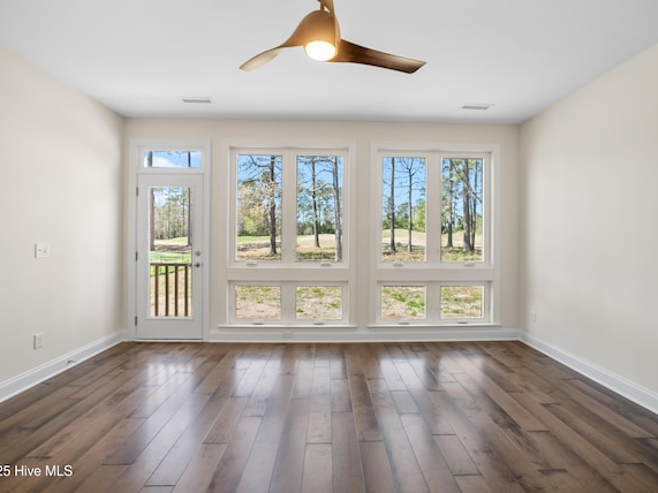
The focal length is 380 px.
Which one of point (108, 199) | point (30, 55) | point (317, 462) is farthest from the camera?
point (108, 199)

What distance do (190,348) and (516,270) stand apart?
13.5ft

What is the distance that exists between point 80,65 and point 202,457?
3320 mm

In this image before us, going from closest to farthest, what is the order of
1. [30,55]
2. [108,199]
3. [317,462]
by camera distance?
[317,462] → [30,55] → [108,199]

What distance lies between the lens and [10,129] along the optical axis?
123 inches

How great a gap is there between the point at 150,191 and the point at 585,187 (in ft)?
15.8

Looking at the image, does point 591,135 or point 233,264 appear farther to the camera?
point 233,264

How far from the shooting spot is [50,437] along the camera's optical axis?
246 centimetres

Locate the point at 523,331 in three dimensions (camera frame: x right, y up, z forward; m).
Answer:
(2.44, -1.06, 4.74)

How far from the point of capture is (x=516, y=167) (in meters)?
4.86

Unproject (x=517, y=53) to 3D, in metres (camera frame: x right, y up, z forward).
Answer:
(1.51, 1.54, 3.03)

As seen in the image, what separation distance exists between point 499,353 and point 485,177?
2.20m

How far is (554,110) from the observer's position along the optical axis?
4.11 m

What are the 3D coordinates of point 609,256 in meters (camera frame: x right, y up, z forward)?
(2.47, -0.09, 3.33)

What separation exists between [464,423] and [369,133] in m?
3.44

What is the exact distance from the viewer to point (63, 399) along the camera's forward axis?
306cm

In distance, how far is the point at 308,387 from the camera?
3270mm

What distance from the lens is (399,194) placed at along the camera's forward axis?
16.1ft

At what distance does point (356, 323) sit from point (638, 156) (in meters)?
3.25

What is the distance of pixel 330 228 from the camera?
488cm

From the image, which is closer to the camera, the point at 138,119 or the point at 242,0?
the point at 242,0

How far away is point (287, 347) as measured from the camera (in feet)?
14.9

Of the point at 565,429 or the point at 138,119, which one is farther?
the point at 138,119
